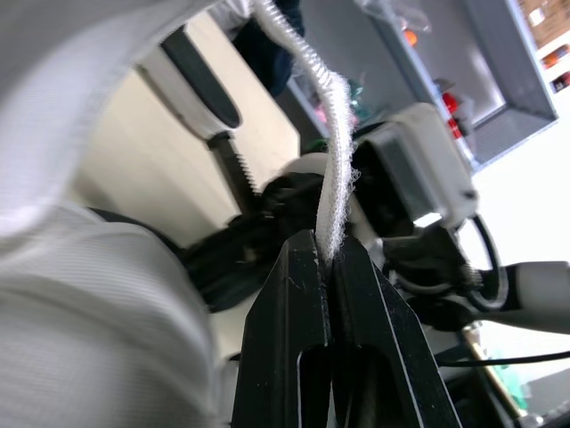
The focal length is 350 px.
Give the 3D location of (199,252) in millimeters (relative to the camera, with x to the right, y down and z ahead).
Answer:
(-39, 17, 156)

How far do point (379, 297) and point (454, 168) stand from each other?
81 mm

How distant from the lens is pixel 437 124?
0.417ft

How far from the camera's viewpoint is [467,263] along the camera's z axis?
0.446ft

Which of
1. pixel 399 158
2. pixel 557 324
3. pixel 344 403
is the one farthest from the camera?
pixel 557 324

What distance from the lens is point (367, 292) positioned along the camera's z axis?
66mm

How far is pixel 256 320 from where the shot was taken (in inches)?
2.47

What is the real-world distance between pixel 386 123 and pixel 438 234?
0.047 meters

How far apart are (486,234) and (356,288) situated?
14.1cm

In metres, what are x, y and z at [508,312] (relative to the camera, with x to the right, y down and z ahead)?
(0.210, 0.093, 0.328)

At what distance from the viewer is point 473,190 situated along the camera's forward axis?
0.127 metres

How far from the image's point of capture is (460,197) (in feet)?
0.410

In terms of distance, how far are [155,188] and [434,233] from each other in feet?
0.584

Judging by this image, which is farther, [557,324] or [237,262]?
[557,324]

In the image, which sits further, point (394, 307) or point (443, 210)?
point (443, 210)

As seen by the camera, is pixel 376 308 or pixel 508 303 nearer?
pixel 376 308

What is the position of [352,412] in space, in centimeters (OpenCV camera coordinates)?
(1.2, 3.5, 6.1)

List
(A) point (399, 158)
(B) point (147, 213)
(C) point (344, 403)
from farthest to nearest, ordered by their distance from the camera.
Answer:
(B) point (147, 213) > (A) point (399, 158) > (C) point (344, 403)

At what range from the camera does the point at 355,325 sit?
2.38 inches

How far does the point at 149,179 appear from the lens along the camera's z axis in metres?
0.233

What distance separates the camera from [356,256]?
7.4cm

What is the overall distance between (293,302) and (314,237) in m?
0.021
